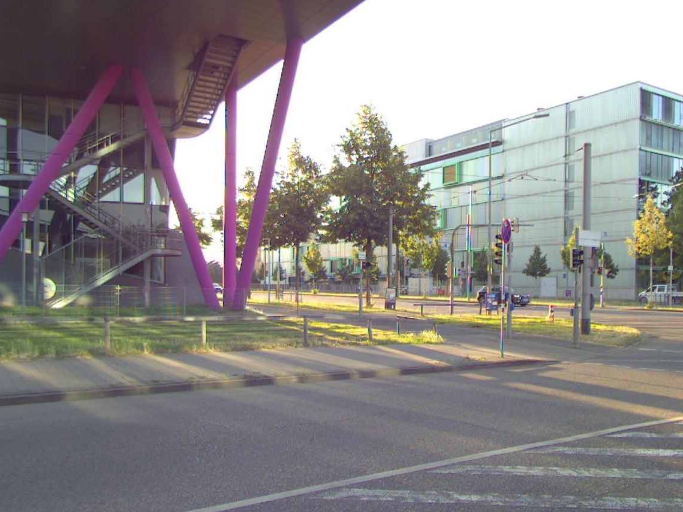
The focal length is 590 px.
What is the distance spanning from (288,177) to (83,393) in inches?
1680

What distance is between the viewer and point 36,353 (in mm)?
11340

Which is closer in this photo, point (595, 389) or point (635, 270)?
point (595, 389)

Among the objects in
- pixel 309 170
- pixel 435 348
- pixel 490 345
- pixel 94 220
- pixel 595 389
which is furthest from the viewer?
pixel 309 170

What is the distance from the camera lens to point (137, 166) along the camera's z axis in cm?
3734

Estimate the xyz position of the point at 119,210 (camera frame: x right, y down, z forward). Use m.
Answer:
(-13.22, -2.57, 35.21)

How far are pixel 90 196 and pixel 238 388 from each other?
2948 centimetres

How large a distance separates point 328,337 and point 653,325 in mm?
14210

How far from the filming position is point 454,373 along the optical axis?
1102cm

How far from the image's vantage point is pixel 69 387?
27.8ft

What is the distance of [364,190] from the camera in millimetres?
38293

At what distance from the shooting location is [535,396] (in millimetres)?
8598

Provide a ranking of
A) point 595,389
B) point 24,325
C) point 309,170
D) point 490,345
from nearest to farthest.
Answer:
point 595,389 → point 490,345 → point 24,325 → point 309,170

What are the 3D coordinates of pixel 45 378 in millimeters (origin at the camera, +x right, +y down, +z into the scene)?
(-4663, 1848, 9169)

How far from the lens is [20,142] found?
33590 mm

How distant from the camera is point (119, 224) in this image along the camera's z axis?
35.2m

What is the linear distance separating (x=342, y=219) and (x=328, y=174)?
345 cm

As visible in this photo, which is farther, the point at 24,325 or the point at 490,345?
the point at 24,325

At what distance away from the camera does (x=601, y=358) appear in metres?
14.1

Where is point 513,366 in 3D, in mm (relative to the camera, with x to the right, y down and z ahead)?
(3614, 2226, 12357)

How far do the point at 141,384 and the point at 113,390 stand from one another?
0.43 meters

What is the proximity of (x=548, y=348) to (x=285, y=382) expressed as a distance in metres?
9.34

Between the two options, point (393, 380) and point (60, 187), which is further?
point (60, 187)
